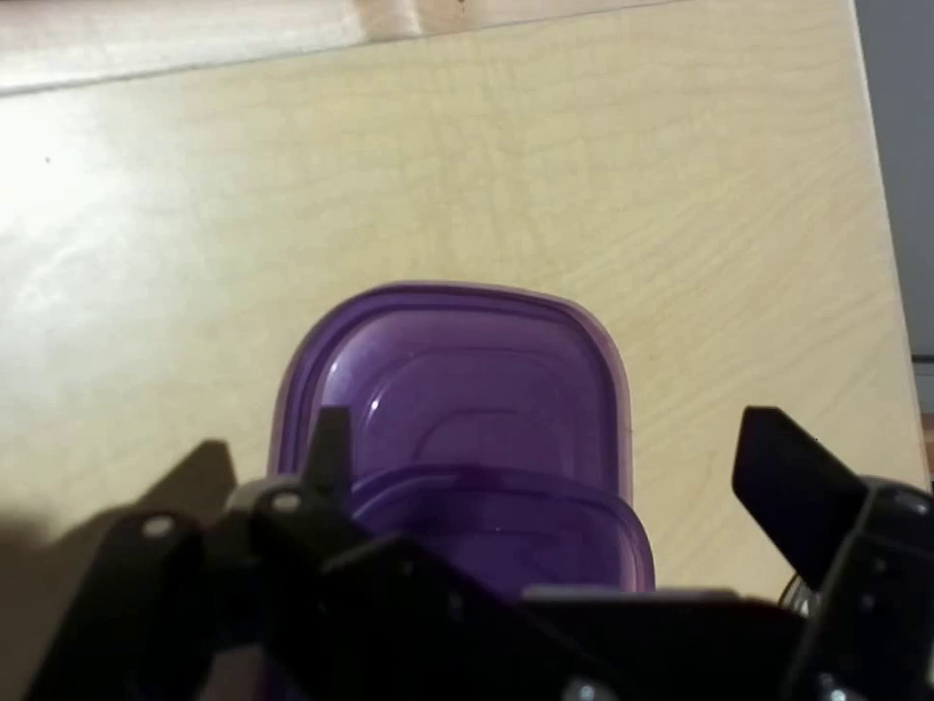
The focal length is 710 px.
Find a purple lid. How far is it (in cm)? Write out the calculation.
Pixel: (474, 371)
Endpoints: (452, 463), (466, 287)
Span in the image = sqrt((466 - 452)^2 + (463 - 287)^2) = 177 px
Physical span: about 6.1 cm
Distance = focal length * physical span / span in the image = 710 * 6.1 / 177 = 24.5 cm
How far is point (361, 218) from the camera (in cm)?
22.6
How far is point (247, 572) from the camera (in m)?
0.112
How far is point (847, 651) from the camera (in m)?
0.075
